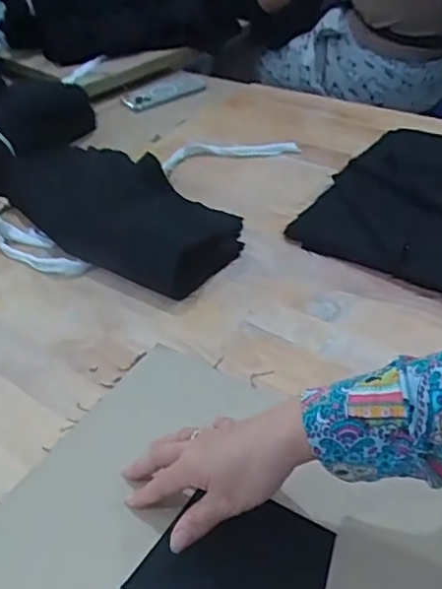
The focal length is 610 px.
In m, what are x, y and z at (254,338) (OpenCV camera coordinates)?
(0.034, 0.045, 0.621)

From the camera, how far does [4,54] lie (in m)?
1.40

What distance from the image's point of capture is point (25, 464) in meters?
0.51

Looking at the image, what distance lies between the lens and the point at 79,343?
2.091 feet

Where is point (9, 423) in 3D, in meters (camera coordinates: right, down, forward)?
(-0.196, 0.119, 0.551)

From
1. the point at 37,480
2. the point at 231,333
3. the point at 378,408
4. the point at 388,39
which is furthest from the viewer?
the point at 388,39

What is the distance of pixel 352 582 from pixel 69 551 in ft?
0.68

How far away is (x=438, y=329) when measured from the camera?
607 mm

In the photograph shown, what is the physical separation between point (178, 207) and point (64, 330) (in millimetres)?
262

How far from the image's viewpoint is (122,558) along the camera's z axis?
1.439 ft

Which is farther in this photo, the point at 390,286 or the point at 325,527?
the point at 390,286

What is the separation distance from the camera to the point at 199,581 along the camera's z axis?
1.383 ft

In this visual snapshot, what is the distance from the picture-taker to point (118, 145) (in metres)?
1.03

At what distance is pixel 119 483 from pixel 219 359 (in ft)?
0.54

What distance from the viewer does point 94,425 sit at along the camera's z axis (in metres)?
0.55

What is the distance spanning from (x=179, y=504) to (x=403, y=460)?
181 millimetres

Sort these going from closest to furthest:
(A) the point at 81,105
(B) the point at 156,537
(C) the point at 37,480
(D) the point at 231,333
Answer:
(B) the point at 156,537 < (C) the point at 37,480 < (D) the point at 231,333 < (A) the point at 81,105

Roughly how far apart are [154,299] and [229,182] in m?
0.28

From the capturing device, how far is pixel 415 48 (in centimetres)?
118.3

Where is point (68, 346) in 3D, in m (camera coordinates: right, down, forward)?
(-0.161, 0.055, 0.634)

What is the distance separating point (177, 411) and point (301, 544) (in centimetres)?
16.4

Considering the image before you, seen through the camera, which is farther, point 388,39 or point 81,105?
point 388,39

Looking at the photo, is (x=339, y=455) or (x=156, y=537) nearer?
(x=339, y=455)
